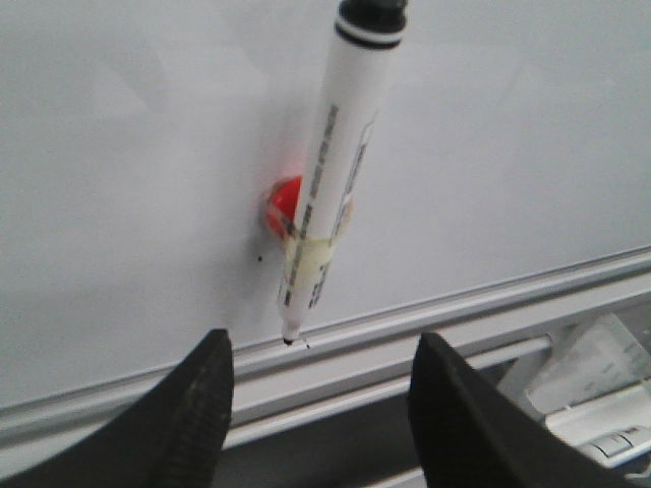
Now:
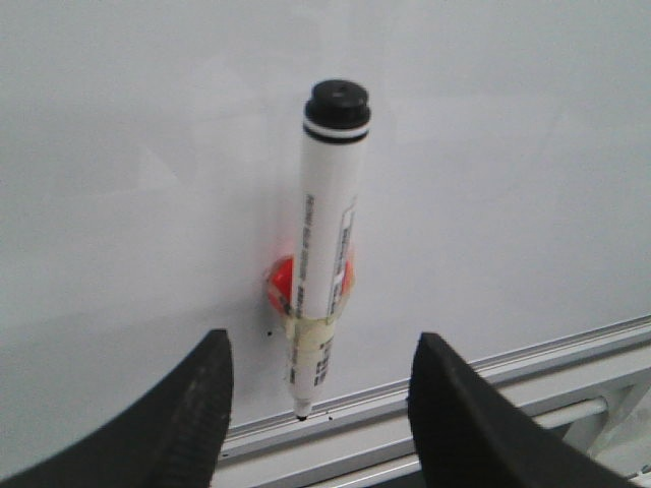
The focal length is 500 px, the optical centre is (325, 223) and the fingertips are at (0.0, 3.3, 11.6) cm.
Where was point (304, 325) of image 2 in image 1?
[308, 246]
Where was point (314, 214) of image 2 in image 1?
[336, 126]
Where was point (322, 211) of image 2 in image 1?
[345, 124]
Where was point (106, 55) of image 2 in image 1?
out of view
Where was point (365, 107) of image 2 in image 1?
[402, 13]
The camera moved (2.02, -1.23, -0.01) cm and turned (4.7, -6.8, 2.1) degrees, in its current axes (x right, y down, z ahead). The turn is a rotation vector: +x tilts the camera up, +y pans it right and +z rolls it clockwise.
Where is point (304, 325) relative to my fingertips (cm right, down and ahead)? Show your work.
Same point in image 1: (308, 246)
Lens distortion: small
Corrected for the turn = (308, 246) rotated by (-4.7, 6.8, -2.1) degrees = (369, 287)
Parallax in x = 369 − 304 = 65 px
Pixels from centre = 369 − 325 = 44 px
Depth = (focal length × move right − pixels from centre × move ahead) ÷ parallax = (500 × 2.02 − 44 × (-0.01)) ÷ 65 = (1010 − (-0.44)) ÷ 65 = 1010.44 ÷ 65 = 15.5 cm
Right of the camera = (x − centre x) × depth ÷ focal length = (304 − 325) × 15.5 ÷ 500 = -0.7 cm
Down from the camera = (y − centre y) × depth ÷ focal length = (325 − 223) × 15.5 ÷ 500 = 3.2 cm
Offset = (right, down, depth) − fingertips = (-0.7, 3.2, 15.5) − (0.0, 3.3, 11.6) = (-0.7, -0.1, 3.9) cm
Between the fingers? no
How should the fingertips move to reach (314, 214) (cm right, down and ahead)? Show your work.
Same point in image 1: (336, 126)
Lens distortion: small
Corrected for the turn = (336, 126) rotated by (-4.7, 6.8, -2.1) degrees = (392, 166)
Parallax in x = 392 − 314 = 78 px
Pixels from centre = 392 − 325 = 67 px
Depth = (focal length × move right − pixels from centre × move ahead) ÷ parallax = (500 × 2.02 − 67 × (-0.01)) ÷ 78 = (1010 − (-0.67)) ÷ 78 = 1010.67 ÷ 78 = 13.0 cm
Right of the camera = (x − centre x) × depth ÷ focal length = (314 − 325) × 13.0 ÷ 500 = -0.3 cm
Down from the camera = (y − centre y) × depth ÷ focal length = (214 − 223) × 13.0 ÷ 500 = -0.2 cm
Offset = (right, down, depth) − fingertips = (-0.3, -0.2, 13.0) − (0.0, 3.3, 11.6) = (-0.3, -3.5, 1.4) cm
Between the fingers? no
